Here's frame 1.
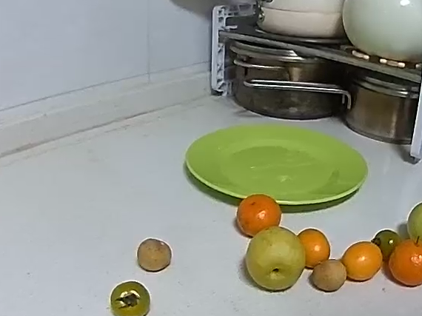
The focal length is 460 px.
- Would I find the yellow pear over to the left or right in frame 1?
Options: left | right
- right
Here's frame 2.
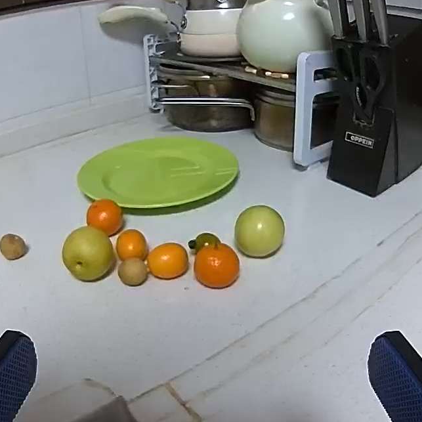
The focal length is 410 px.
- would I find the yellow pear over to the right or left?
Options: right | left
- left
